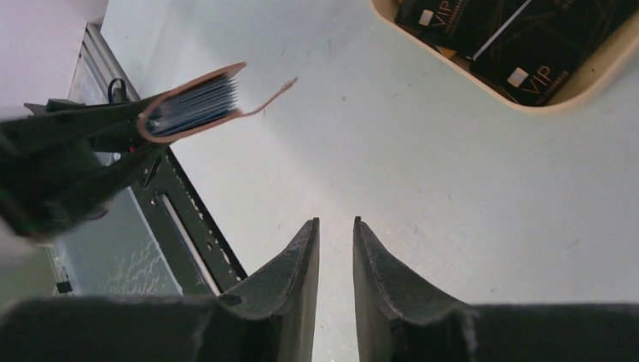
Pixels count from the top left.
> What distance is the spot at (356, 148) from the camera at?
I'd estimate 35.3 cm.
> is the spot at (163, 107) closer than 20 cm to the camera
Nope.
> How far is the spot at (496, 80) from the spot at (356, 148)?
About 14.0 cm.
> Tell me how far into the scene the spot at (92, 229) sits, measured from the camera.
It's roughly 77.1 cm from the lens.
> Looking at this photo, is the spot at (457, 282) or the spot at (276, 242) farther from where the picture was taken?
The spot at (276, 242) is further.
